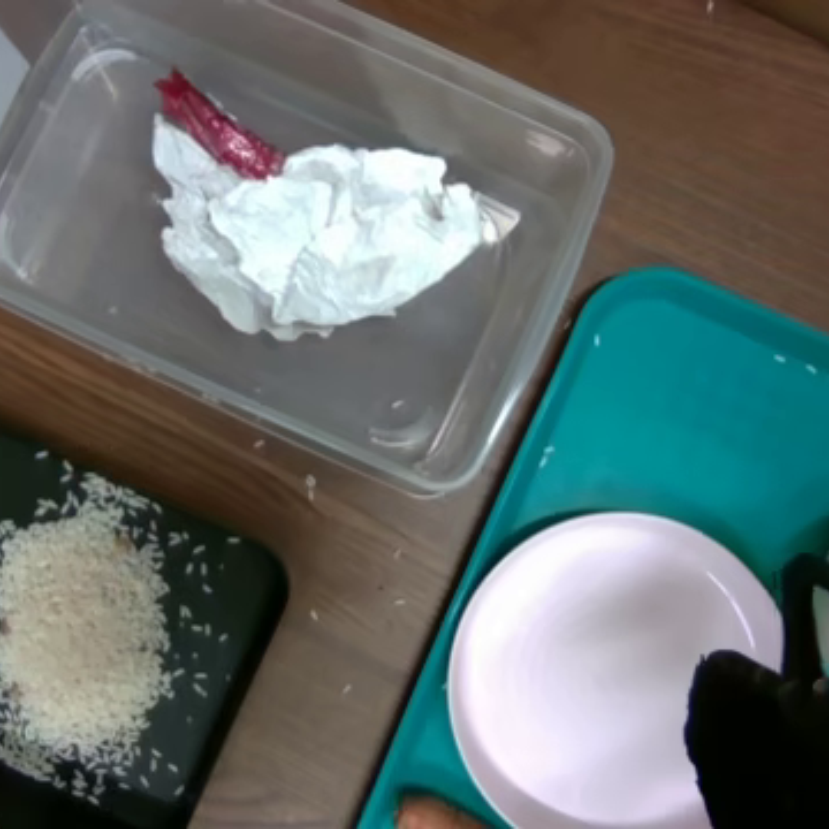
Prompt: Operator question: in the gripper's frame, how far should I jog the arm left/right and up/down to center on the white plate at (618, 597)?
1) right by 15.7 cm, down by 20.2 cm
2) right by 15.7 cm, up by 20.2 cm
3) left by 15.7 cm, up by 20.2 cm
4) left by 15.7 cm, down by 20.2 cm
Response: 1) right by 15.7 cm, down by 20.2 cm

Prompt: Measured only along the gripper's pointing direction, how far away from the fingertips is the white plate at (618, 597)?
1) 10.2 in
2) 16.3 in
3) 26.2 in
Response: 1) 10.2 in

